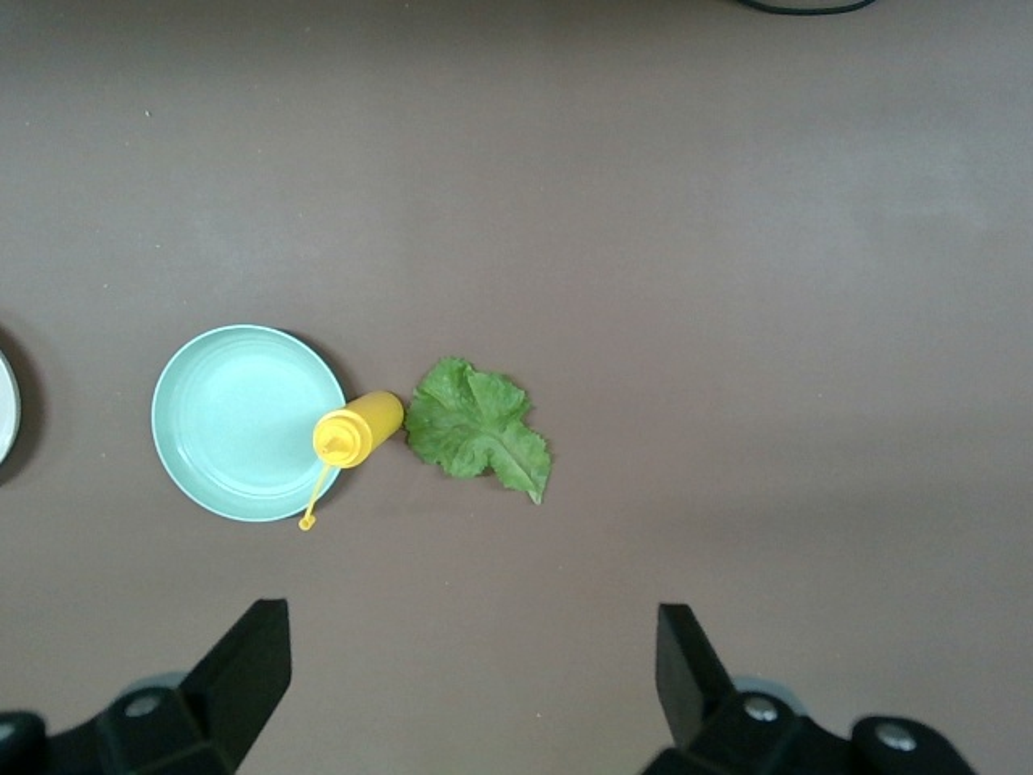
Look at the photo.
To shove the yellow squeeze bottle located at (349, 431) toward the middle of the image, which side of it do you press on, left or right?
[1] right
[2] left

2

Which border of the image, left or right, is nearer to the mint-green plate located at (242, 396)?
[1] left
[2] right

1

